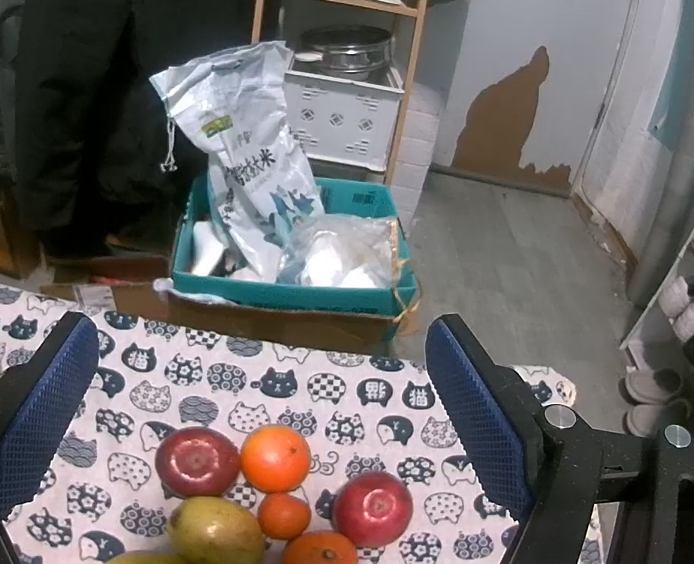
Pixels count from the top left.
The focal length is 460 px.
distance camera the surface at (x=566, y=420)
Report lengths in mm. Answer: Roughly 82 mm from the viewpoint.
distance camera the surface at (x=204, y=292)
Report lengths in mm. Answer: Roughly 618 mm from the viewpoint.
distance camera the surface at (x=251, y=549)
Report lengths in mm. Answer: Roughly 321 mm from the viewpoint.
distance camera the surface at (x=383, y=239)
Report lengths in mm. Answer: Roughly 628 mm from the viewpoint.
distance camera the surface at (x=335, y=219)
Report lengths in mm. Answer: Roughly 651 mm from the viewpoint.
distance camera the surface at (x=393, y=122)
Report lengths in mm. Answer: Roughly 800 mm from the viewpoint.
